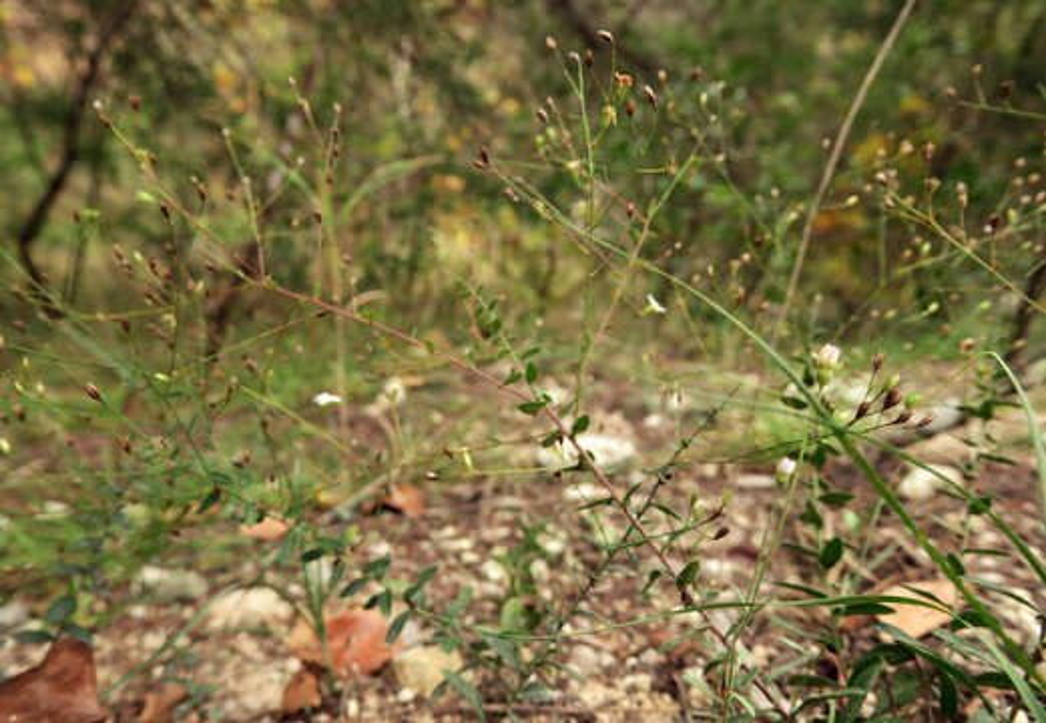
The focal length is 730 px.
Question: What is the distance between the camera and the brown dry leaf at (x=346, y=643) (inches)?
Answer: 15.9 inches

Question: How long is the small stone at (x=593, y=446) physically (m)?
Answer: 0.072 meters

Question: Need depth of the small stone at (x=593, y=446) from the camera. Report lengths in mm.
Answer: 521 millimeters

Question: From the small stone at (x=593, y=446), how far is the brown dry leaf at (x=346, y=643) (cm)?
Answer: 21.2 centimeters

